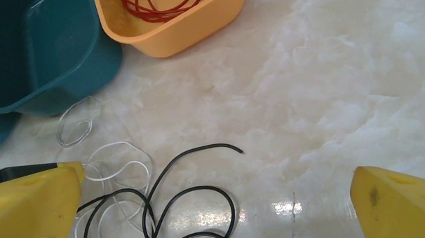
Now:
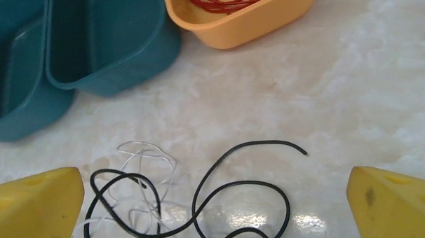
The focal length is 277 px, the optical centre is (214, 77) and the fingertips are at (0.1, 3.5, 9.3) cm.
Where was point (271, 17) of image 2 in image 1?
[202, 24]
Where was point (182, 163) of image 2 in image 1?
[132, 173]
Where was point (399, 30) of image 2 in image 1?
[318, 27]
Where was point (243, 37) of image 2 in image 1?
[180, 44]
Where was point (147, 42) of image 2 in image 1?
[83, 58]
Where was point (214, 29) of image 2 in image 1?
[149, 40]
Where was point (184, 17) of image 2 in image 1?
[120, 30]
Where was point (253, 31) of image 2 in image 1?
[188, 38]
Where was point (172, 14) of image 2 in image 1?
[107, 28]
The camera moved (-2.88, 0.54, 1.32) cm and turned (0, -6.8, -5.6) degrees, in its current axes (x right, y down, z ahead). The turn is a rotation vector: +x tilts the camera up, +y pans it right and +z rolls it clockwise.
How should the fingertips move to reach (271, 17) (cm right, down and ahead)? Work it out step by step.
Match in image 1: (202, 24)
Lens distortion: small
With the camera's turn undone = (202, 24) rotated by (0, 6.8, 5.6) degrees = (240, 25)
Parallax in x = 240 - 271 = -31 px
Pixels from centre = 240 - 214 = 26 px
Depth = (focal length * move right - pixels from centre * move ahead) / parallax = (277 * (-2.88) - 26 * 1.32) / (-31) = (-797.76 - 34.32) / (-31) = -832.08 / (-31) = 26.8 cm
Right of the camera = (x - centre x) * depth / focal length = (271 - 214) * 26.8 / 277 = 5.5 cm
Down from the camera = (y - centre y) * depth / focal length = (17 - 77) * 26.8 / 277 = -5.8 cm
From the fingertips = (right, down, depth) - fingertips = (5.5, -5.8, 26.8) - (0.1, 3.5, 9.3) = (5.4, -9.3, 17.5) cm
Between the fingers? no
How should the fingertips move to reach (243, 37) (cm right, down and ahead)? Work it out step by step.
Match in image 1: (180, 44)
Lens distortion: small
With the camera's turn undone = (180, 44) rotated by (0, 6.8, 5.6) degrees = (216, 43)
Parallax in x = 216 - 243 = -27 px
Pixels from centre = 216 - 214 = 2 px
Depth = (focal length * move right - pixels from centre * move ahead) / parallax = (277 * (-2.88) - 2 * 1.32) / (-27) = (-797.76 - 2.64) / (-27) = -800.4 / (-27) = 29.6 cm
Right of the camera = (x - centre x) * depth / focal length = (243 - 214) * 29.6 / 277 = 3.1 cm
Down from the camera = (y - centre y) * depth / focal length = (37 - 77) * 29.6 / 277 = -4.3 cm
From the fingertips = (right, down, depth) - fingertips = (3.1, -4.3, 29.6) - (0.1, 3.5, 9.3) = (3.0, -7.8, 20.3) cm
Between the fingers? no
